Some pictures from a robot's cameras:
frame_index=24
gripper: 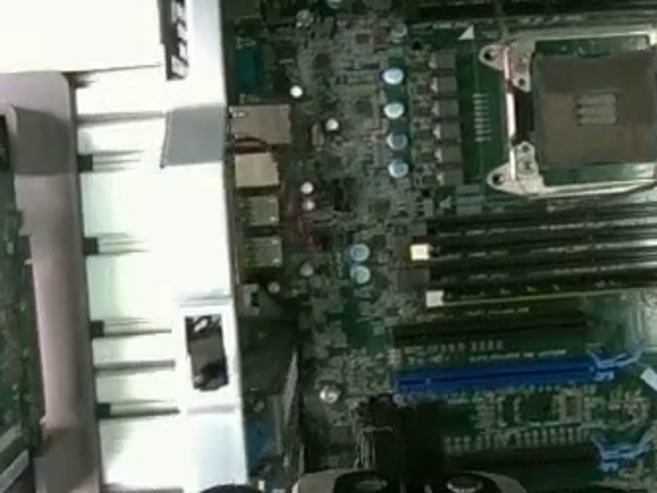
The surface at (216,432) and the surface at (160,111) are 19.8 centimeters apart.
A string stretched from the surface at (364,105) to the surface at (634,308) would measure 15.4 centimeters.
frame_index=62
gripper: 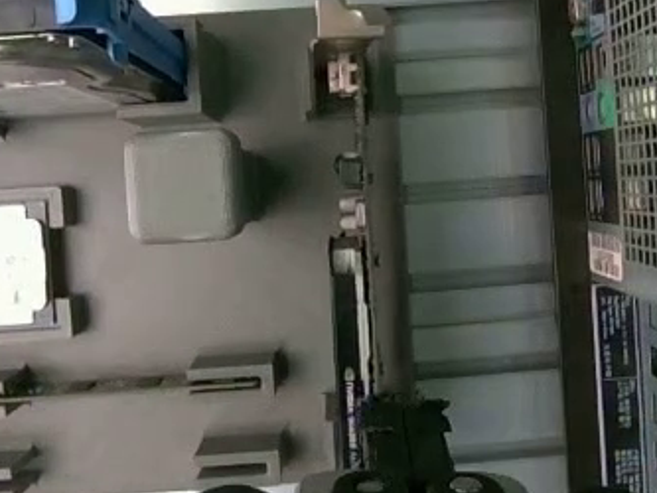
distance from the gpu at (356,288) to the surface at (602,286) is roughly 12.4 centimeters
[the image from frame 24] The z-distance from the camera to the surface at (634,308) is 35.1 centimeters.
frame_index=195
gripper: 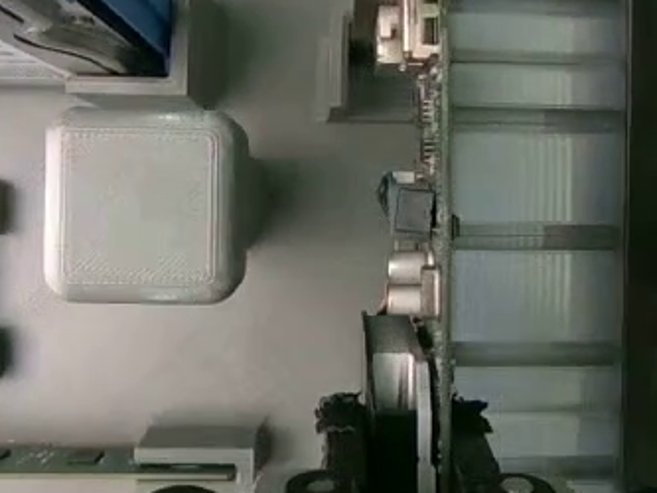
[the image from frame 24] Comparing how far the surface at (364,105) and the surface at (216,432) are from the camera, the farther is the surface at (364,105).
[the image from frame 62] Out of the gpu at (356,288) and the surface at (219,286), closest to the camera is the gpu at (356,288).
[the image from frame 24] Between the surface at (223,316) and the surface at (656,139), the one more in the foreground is the surface at (223,316).
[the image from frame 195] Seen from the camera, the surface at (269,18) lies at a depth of 25.3 centimeters.
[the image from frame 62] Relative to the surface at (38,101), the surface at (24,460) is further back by 6.9 centimeters.
